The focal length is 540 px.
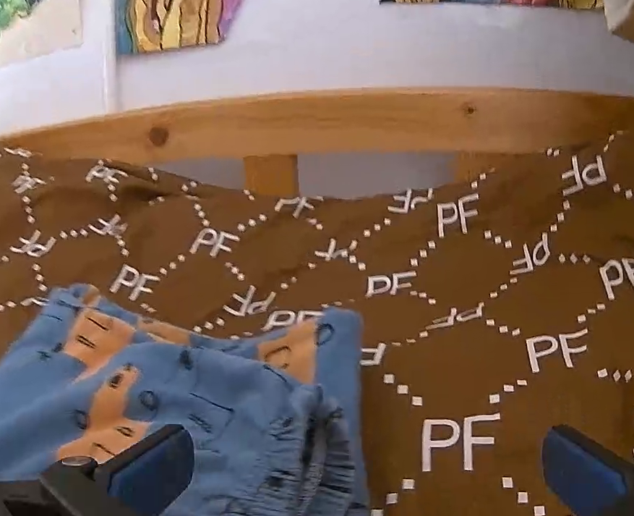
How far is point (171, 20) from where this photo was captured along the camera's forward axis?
0.524 m

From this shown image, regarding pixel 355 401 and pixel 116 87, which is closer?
pixel 355 401

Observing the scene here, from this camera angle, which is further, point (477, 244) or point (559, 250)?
point (477, 244)

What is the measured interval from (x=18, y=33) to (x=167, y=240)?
1.299 ft

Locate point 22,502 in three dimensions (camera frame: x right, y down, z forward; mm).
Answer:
(-48, 38, 71)

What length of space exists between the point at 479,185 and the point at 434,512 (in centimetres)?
24.6

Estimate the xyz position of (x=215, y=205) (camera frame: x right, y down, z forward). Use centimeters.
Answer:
(-8.6, -4.5, 45.5)

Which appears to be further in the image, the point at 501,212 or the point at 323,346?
the point at 501,212

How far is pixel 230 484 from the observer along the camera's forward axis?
0.181 meters

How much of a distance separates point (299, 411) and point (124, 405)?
3.67 inches

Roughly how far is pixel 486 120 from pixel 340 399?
12.08 inches

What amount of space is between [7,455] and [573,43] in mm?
548

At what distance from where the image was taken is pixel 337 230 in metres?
0.424

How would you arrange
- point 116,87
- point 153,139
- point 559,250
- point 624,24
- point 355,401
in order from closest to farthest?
point 355,401 < point 624,24 < point 559,250 < point 153,139 < point 116,87

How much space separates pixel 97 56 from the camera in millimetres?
551

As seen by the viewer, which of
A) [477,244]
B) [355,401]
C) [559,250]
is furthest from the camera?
[477,244]

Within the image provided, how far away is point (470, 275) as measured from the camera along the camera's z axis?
0.340 metres

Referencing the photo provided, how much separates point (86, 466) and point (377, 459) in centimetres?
14.7

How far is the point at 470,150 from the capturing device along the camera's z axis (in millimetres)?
435

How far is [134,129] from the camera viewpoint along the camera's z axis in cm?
49.6

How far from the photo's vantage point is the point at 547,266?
30.7 centimetres

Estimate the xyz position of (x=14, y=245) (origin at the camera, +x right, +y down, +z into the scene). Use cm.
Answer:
(-25.3, -1.4, 40.2)

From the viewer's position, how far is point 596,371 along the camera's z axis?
218 mm
